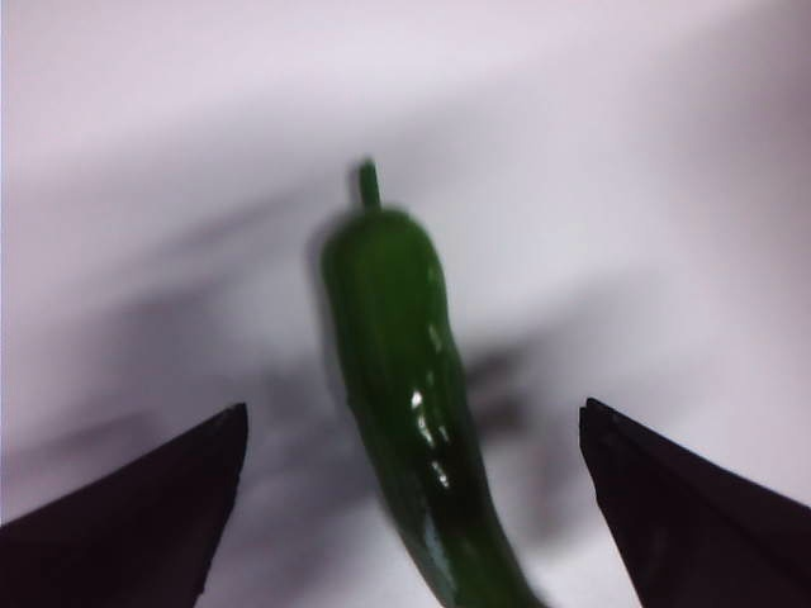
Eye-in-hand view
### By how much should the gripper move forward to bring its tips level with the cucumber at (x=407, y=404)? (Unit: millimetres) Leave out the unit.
13

